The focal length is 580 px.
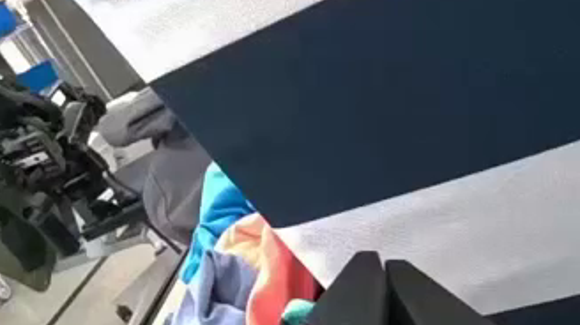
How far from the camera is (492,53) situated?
144mm

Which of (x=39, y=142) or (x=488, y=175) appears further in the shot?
(x=39, y=142)

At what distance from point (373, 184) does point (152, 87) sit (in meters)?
0.073

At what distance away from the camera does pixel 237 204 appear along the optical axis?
461 millimetres

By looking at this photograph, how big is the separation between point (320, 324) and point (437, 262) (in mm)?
131

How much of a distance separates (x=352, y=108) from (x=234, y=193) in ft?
1.032

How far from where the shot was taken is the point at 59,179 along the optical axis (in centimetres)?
91.0

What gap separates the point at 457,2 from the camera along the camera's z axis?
13.6 cm

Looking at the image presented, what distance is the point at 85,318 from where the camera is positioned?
8.212ft

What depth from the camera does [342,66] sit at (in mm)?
154

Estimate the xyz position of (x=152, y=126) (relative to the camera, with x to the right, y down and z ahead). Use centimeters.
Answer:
(-13.2, -3.5, 57.1)

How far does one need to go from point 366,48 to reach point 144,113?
0.463 metres

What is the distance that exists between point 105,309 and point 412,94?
2542 mm

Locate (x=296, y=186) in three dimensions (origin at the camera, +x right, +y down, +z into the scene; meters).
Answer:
(0.002, 0.008, 0.188)

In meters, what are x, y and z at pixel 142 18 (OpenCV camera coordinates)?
(-0.040, -0.039, 0.160)

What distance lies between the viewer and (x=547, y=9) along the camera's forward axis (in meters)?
0.133

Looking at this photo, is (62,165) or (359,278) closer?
(359,278)

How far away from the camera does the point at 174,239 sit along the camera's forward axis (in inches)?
23.38

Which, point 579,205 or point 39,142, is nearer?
point 579,205

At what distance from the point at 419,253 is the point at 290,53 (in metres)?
0.086

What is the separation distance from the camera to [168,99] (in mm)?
176

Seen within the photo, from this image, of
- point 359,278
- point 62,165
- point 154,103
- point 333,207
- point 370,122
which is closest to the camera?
point 359,278

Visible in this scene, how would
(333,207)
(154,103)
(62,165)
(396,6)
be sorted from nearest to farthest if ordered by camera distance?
1. (396,6)
2. (333,207)
3. (154,103)
4. (62,165)
